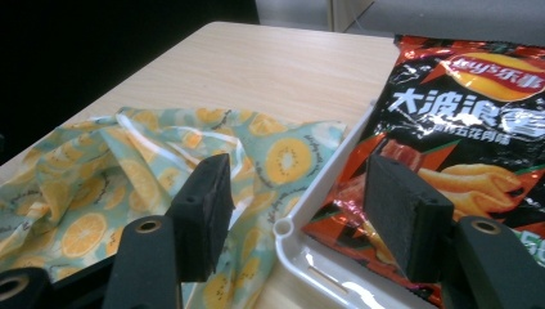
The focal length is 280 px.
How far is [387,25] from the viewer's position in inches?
66.60

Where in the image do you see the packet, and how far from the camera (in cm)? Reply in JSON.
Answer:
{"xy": [469, 116], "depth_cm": 18.0}

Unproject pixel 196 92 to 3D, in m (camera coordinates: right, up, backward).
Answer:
(-0.121, 0.099, -0.445)

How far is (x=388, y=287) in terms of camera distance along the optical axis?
20.2cm

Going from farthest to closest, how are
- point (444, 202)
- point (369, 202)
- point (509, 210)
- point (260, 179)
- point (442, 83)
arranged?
point (260, 179) > point (442, 83) > point (509, 210) > point (369, 202) > point (444, 202)

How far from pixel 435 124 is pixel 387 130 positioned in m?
0.03

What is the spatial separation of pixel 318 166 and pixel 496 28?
175.7cm

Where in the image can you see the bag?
(130, 180)

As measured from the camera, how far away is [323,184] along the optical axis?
23.8cm

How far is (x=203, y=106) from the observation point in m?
0.41

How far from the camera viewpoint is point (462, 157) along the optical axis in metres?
0.17

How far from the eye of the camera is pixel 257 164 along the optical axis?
289 mm

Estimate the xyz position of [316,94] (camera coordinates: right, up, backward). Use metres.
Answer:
(0.060, 0.080, -0.376)

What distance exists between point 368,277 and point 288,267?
0.213 feet

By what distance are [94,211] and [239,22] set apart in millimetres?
1327

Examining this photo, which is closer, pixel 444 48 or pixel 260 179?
pixel 444 48

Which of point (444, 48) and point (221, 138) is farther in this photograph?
point (221, 138)

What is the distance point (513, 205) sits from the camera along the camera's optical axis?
0.15m

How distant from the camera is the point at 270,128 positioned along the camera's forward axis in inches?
11.92
